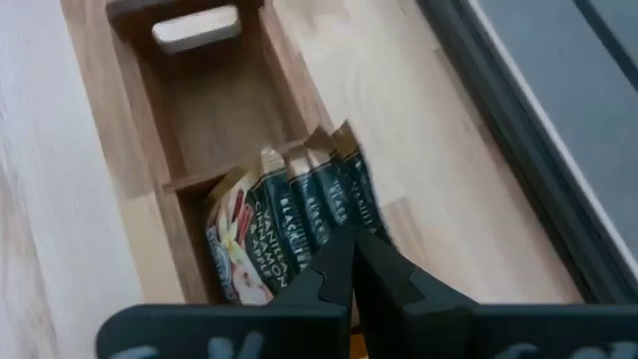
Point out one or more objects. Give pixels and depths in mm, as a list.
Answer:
- packets [289,224]: 115 mm

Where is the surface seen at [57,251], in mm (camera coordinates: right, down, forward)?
(-138, 37, 168)

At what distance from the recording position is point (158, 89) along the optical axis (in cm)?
17.0

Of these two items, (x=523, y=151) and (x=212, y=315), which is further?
(x=523, y=151)

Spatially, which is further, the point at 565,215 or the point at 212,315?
the point at 565,215

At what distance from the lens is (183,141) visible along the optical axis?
0.596 ft

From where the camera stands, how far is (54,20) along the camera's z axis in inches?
7.95

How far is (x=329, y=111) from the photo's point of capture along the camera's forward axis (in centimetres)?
20.5

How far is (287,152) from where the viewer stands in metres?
0.126

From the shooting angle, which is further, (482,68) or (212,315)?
(482,68)

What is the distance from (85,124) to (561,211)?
284 mm

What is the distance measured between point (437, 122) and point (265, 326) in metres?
0.200

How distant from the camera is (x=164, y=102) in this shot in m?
0.177

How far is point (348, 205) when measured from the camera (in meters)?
0.120

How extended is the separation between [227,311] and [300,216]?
0.084 metres

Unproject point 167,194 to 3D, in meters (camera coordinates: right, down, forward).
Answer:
(-0.063, 0.005, 0.134)

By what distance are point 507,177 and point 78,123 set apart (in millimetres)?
263

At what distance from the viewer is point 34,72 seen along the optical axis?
192 millimetres
